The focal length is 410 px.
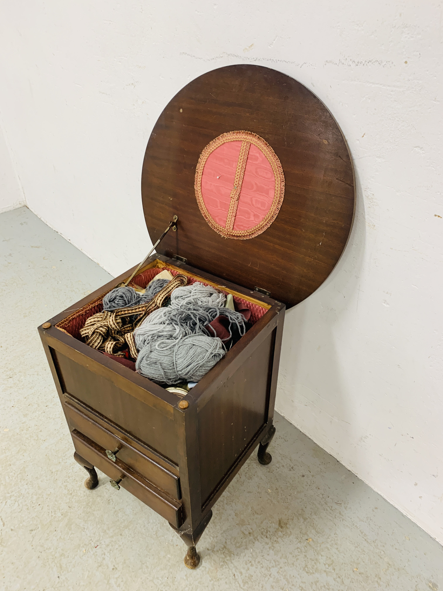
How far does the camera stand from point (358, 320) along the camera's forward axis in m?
1.26

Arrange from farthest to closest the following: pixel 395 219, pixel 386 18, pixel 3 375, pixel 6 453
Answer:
pixel 3 375 > pixel 6 453 > pixel 395 219 > pixel 386 18

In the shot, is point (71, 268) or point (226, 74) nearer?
point (226, 74)

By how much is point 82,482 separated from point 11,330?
100 cm

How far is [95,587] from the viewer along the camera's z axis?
49.1 inches

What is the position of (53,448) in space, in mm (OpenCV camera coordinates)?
(-675, 612, 1636)

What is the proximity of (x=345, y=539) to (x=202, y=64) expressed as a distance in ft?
5.28

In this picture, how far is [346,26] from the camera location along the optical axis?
934 millimetres

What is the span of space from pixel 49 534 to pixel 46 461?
29 cm

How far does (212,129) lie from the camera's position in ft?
3.97

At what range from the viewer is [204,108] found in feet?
3.96

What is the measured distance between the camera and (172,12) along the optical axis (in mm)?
1279

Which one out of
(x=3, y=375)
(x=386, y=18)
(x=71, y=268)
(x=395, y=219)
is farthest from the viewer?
(x=71, y=268)

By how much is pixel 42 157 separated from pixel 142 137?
1127mm

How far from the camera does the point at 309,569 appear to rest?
129 cm

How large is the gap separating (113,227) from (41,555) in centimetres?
149

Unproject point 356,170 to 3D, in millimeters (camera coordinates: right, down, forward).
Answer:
(347, -320, 1048)

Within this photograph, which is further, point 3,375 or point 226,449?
point 3,375

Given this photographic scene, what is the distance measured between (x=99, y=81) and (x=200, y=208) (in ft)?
2.91

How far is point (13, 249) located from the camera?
273cm

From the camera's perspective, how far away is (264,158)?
3.71 ft

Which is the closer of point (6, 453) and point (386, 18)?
point (386, 18)

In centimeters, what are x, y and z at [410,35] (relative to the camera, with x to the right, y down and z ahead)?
(40, -55, 87)
